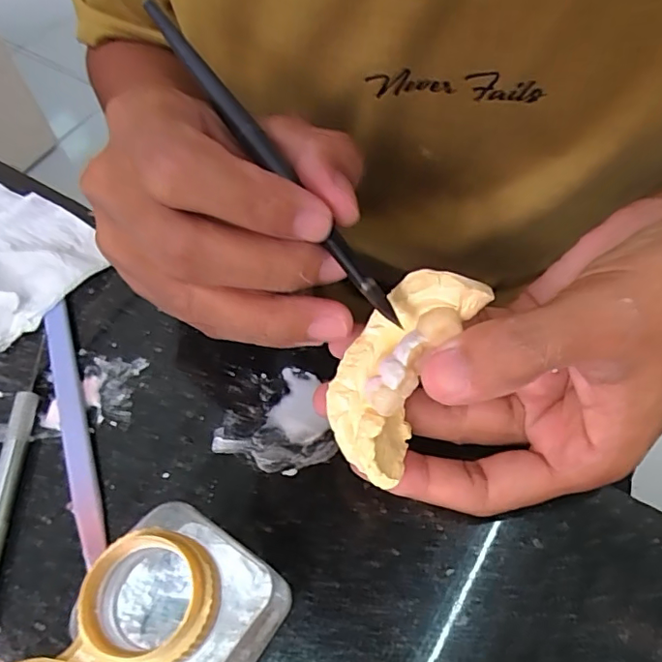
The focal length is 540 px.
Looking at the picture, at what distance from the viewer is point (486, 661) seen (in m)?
0.16

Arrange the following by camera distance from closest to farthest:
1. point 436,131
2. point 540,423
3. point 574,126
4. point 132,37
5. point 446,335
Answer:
point 446,335 → point 540,423 → point 574,126 → point 436,131 → point 132,37

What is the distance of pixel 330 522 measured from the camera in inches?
7.41

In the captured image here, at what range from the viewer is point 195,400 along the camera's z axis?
0.21 m

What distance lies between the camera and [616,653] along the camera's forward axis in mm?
162

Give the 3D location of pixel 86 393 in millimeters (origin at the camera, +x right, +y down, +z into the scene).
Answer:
(-97, 25, 217)

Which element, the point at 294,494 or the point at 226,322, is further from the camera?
the point at 294,494

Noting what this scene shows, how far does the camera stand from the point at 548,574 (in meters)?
0.17

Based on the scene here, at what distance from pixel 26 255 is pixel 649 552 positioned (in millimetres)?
274

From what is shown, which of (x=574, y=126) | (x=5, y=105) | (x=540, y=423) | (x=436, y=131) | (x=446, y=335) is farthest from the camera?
(x=5, y=105)

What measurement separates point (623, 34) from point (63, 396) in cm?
24.9

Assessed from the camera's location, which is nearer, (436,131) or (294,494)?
(294,494)

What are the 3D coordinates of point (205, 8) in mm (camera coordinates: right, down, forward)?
(-58, -149, 258)

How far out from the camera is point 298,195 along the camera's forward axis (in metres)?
0.15

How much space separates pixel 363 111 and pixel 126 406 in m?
0.17

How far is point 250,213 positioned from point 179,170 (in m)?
0.02

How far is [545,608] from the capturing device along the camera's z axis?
0.555ft

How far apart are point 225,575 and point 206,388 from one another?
0.248ft

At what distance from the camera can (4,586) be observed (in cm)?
18.2

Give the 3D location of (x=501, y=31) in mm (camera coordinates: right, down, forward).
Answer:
(64, -113, 205)

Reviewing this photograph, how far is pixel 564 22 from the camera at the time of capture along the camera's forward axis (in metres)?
0.20

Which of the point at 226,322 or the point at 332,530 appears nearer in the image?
the point at 226,322

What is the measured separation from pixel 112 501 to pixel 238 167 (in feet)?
0.42
